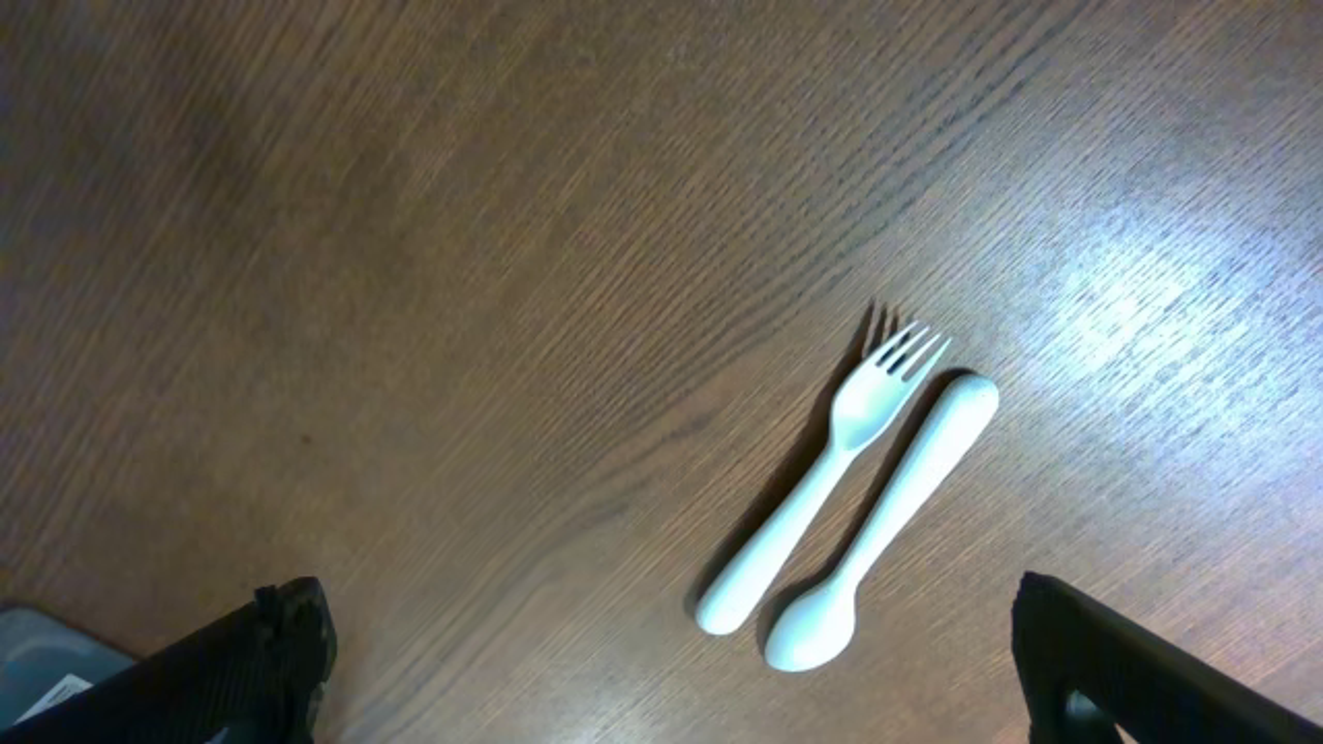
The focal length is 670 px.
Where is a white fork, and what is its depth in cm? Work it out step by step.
Location: (871, 399)
Edges: (700, 627), (922, 329)
Size in the image = √((922 − 700)² + (627 − 329)²) = 372 px
Physical size ≈ 15.5 cm
Distance from the camera = focal length × physical size ÷ size in the image = 670 × 15.5 ÷ 372 = 27.9 cm
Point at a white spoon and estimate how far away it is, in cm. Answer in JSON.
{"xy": [815, 623], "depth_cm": 28.9}
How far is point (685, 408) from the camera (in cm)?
26.3
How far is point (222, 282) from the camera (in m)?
0.247
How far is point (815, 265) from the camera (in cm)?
24.3
